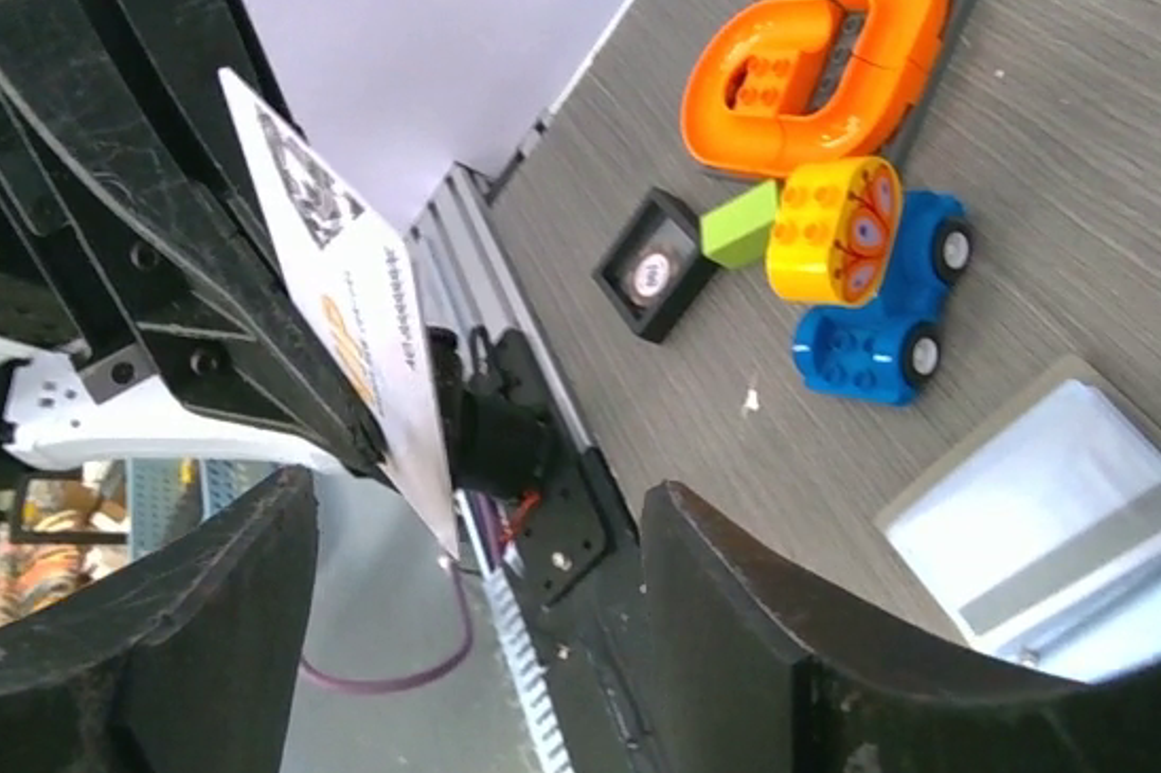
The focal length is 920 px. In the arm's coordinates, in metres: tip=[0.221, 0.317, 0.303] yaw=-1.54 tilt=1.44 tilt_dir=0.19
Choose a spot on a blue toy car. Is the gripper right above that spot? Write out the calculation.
Blue toy car: pixel (863, 348)
Spot straight below the gripper: (1154, 681)
Offset right in the picture: about -0.063 m
Offset up in the picture: about 0.150 m
Picture right, in the arm's axes = (cos(yaw), sin(yaw)) = (cos(-1.54), sin(-1.54)) = (0.031, -1.000)
Picture up, in the arm's axes = (-sin(yaw), cos(yaw)) = (1.000, 0.031)
Move = offset right * picture right + offset up * picture up = -0.063 * (0.031, -1.000) + 0.150 * (1.000, 0.031) = (0.148, 0.068) m
Goal = tip + move = (0.221, 0.317) + (0.148, 0.068) = (0.369, 0.385) m
Length of the move = sqrt(0.148^2 + 0.068^2) = 0.163 m
Lined up (within 0.02 m)? 0.163 >= 0.02, so no
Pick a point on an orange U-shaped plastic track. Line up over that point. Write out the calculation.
Orange U-shaped plastic track: pixel (751, 132)
Spot straight below the gripper: (1154, 681)
Offset right in the picture: about -0.093 m
Offset up in the picture: about 0.292 m
Picture right, in the arm's axes = (cos(yaw), sin(yaw)) = (cos(-1.54), sin(-1.54)) = (0.031, -1.000)
Picture up, in the arm's axes = (-sin(yaw), cos(yaw)) = (1.000, 0.031)
Move = offset right * picture right + offset up * picture up = -0.093 * (0.031, -1.000) + 0.292 * (1.000, 0.031) = (0.289, 0.102) m
Goal = tip + move = (0.221, 0.317) + (0.289, 0.102) = (0.510, 0.419) m
Length of the move = sqrt(0.289^2 + 0.102^2) = 0.306 m
Lined up already (within 0.02 m)? 0.306 >= 0.02, so no
